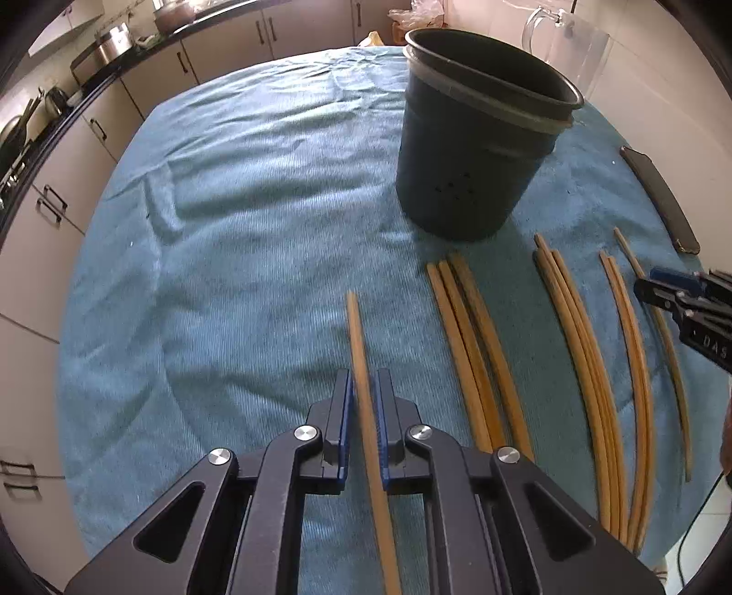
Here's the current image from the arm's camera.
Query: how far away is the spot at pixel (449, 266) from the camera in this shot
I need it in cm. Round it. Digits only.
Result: 15
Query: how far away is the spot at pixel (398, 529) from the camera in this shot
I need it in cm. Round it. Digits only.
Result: 10
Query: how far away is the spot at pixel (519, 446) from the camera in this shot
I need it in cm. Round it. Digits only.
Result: 11
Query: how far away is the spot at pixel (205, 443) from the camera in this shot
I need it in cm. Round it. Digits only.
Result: 12
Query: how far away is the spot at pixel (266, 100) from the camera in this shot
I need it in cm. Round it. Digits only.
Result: 23
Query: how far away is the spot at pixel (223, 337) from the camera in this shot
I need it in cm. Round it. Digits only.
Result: 14
